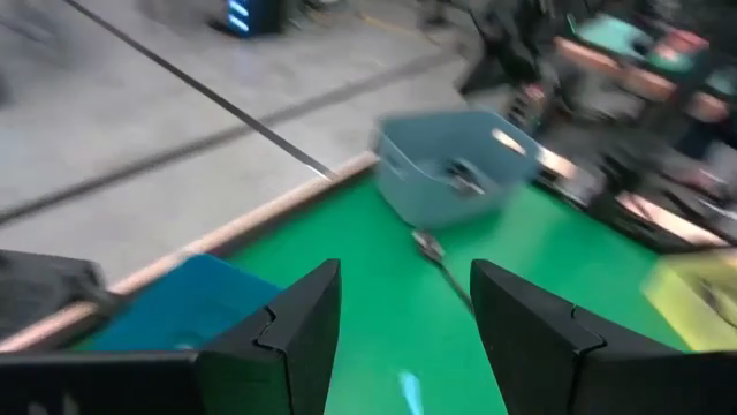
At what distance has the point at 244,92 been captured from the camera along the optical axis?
244.6 cm

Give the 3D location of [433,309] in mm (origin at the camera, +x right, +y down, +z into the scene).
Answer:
(81, 130, 493)

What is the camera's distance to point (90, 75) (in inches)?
89.27

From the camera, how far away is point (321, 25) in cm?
362.3

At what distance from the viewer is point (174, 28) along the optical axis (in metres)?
2.98

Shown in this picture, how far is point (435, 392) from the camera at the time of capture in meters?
0.41

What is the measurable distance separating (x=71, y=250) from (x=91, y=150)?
647 millimetres

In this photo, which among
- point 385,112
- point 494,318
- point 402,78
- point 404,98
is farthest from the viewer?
point 402,78

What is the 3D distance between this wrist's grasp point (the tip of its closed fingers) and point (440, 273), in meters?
0.45

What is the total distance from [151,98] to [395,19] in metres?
2.99

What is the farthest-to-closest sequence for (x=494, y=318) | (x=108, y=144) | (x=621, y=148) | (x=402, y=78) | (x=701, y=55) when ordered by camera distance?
(x=402, y=78), (x=108, y=144), (x=621, y=148), (x=701, y=55), (x=494, y=318)

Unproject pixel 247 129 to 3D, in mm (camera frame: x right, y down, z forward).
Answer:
(-722, -469, 2143)

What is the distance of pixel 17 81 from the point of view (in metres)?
2.08

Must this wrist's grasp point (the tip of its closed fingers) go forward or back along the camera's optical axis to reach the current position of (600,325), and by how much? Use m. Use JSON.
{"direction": "back", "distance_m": 0.043}

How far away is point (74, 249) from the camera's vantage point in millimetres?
1385

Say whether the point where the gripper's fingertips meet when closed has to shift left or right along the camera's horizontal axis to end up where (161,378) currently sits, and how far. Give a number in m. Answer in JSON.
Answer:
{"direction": "left", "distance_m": 0.030}

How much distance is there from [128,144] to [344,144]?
1.13 metres

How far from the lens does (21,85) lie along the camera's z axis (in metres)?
2.07

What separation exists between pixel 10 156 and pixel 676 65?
310.0 centimetres

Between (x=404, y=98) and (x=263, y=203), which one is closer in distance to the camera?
(x=263, y=203)

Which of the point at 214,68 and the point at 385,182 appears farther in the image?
the point at 214,68

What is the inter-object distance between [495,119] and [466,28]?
429.6cm

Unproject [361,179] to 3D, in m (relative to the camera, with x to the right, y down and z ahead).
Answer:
(-0.020, -0.057, 0.667)

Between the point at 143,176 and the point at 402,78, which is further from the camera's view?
the point at 402,78

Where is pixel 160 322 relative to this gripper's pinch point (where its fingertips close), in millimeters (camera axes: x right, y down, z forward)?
(-232, 97, 278)

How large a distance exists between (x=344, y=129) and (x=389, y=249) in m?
1.87

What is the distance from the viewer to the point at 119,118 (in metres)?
2.02
